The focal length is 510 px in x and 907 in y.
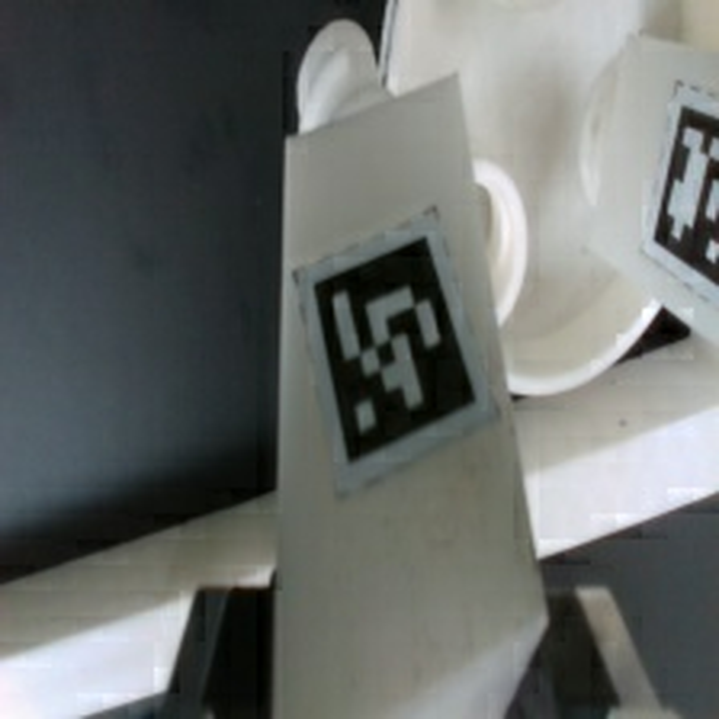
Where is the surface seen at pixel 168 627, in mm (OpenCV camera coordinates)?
(-66, 52, 172)

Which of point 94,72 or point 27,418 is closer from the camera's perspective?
point 94,72

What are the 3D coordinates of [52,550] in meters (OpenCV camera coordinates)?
(-0.122, 0.043, 0.199)

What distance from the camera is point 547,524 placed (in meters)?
0.173

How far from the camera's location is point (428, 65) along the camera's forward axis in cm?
15.9

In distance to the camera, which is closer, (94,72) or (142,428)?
(94,72)

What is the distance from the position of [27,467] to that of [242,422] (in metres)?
0.081

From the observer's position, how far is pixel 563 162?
6.64 inches

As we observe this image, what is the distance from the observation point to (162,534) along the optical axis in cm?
19.6

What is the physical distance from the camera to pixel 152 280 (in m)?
0.178

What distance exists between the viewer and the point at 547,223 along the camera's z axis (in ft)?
0.567

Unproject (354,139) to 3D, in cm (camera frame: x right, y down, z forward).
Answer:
(-0.2, -2.2, 9.1)

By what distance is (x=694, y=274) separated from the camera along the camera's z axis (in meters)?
0.124

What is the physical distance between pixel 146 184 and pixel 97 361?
4.3cm

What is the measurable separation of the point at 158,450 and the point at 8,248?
0.207 ft

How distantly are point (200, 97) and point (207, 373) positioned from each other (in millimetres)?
56

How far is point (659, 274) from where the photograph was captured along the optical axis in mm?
133

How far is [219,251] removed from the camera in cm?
17.7

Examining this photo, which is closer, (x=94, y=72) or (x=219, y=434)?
(x=94, y=72)

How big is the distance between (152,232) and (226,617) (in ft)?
0.369

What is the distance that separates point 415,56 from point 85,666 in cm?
15.8
